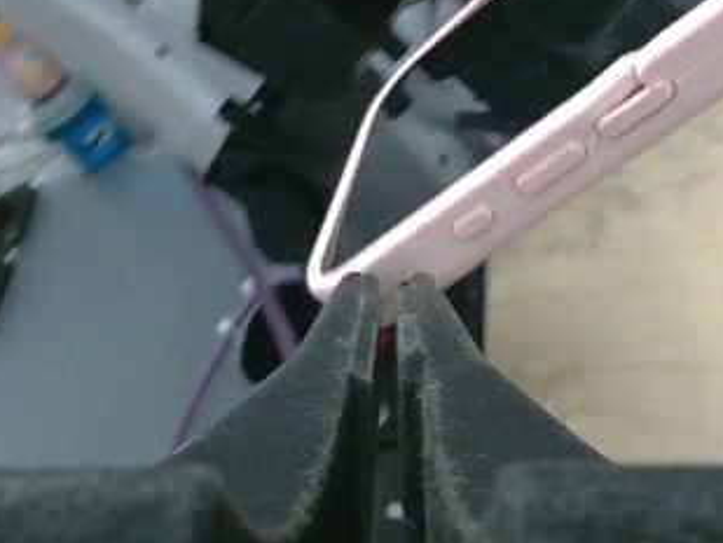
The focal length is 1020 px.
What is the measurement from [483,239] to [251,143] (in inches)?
11.76

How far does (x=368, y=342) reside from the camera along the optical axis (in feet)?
0.376

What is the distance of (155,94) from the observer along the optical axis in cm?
43.6

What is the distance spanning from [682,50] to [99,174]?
2.529 ft

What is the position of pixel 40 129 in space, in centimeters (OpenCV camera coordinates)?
(-25.4, -11.3, 80.8)

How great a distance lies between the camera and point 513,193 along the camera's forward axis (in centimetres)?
13.8

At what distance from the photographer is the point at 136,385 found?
2.034 ft

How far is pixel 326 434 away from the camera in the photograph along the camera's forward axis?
0.088 meters

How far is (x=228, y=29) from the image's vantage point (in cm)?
36.3

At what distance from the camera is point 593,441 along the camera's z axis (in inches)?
16.87

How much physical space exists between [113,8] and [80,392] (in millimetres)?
302

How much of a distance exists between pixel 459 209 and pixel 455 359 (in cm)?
3.9

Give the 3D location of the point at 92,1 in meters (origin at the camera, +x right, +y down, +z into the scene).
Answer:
(-0.112, -0.113, 0.420)

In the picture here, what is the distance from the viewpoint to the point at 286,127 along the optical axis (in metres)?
0.428

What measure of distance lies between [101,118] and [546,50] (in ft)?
2.171

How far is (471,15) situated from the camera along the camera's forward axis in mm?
209

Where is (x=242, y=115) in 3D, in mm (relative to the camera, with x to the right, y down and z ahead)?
(-50, -66, 426)

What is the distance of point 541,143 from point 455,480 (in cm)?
6.8
